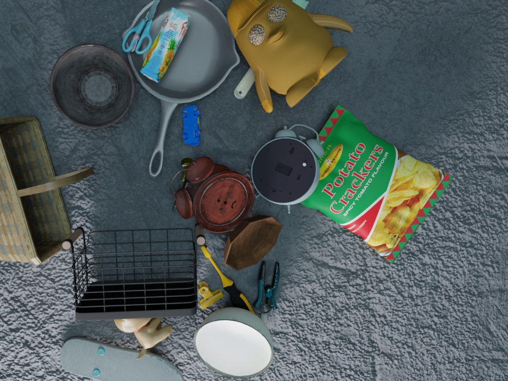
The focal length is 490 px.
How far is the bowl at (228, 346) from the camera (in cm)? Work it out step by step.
Endpoints: (194, 342), (271, 342)
True span ≈ 15.1 cm
Span in the image = 271 − 194 = 77 px
Depth = focal length × true span ÷ span in the image = 490 × 15.1 ÷ 77 = 96.1 cm
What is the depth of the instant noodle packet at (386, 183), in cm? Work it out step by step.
Endpoints: (318, 134), (430, 209)
True span ≈ 25.3 cm
Span in the image = √((430 − 318)² + (209 − 134)²) = 135 px
Depth = focal length × true span ÷ span in the image = 490 × 25.3 ÷ 135 = 91.8 cm
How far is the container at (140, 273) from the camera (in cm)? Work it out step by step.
Endpoints: (72, 271), (196, 271)
True span ≈ 22.4 cm
Span in the image = 196 − 72 = 124 px
Depth = focal length × true span ÷ span in the image = 490 × 22.4 ÷ 124 = 88.5 cm
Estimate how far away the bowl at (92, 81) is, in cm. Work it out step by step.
Endpoints: (50, 85), (134, 85)
True span ≈ 15.2 cm
Span in the image = 134 − 50 = 84 px
Depth = focal length × true span ÷ span in the image = 490 × 15.2 ÷ 84 = 88.7 cm
